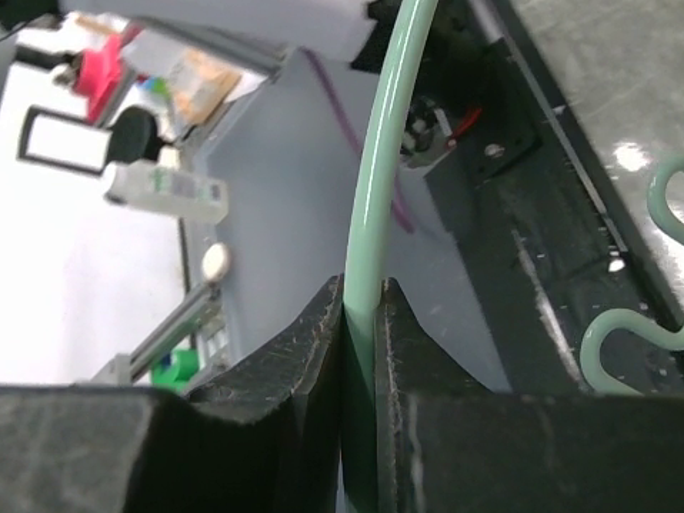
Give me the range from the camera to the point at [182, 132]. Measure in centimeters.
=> The point at [182, 132] appears at a camera distance of 100.9 centimeters.
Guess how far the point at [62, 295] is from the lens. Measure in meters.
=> The point at [62, 295] lies at roughly 2.334 meters from the camera.
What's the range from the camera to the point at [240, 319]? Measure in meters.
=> In this image, the depth of the point at [240, 319] is roughly 0.750 meters.
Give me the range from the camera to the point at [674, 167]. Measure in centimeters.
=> The z-distance from the camera to the point at [674, 167] is 34.6 centimeters.
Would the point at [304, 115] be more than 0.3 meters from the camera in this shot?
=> Yep.
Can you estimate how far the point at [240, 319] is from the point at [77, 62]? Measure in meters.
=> The real-world distance between the point at [77, 62] and the point at [240, 319] is approximately 0.877 meters.
